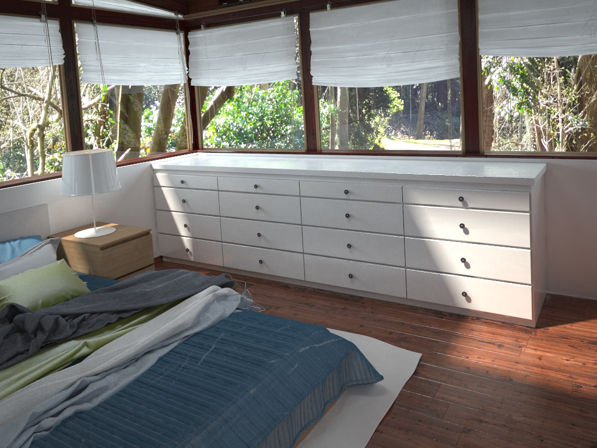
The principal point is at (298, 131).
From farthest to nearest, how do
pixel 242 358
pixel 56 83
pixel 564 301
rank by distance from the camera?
pixel 56 83 → pixel 564 301 → pixel 242 358

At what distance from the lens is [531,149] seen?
3490mm

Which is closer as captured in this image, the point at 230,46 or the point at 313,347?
the point at 313,347

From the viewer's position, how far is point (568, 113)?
3351mm

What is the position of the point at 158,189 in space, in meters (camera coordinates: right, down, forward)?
(-1.23, 0.51, 4.47)

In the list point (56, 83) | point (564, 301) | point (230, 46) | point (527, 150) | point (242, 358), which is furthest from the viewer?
point (230, 46)

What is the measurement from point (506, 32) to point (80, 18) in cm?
321

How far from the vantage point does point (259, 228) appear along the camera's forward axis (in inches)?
154

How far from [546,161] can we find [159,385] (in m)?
2.67

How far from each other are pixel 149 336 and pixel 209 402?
487 millimetres

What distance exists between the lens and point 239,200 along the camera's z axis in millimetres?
3984

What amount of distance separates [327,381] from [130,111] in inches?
120

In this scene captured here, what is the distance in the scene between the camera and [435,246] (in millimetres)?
3175

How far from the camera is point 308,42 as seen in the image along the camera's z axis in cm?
434

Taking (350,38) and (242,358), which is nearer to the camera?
(242,358)

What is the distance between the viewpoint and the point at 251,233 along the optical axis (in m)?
3.95

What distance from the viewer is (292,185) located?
12.2 feet

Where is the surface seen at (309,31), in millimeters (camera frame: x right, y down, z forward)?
(92, -854, 4326)

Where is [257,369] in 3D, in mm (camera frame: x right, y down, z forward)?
(-170, 984, 2105)

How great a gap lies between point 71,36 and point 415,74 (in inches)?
106

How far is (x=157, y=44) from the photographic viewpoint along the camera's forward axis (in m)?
4.70

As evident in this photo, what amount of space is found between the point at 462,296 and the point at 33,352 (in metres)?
2.34
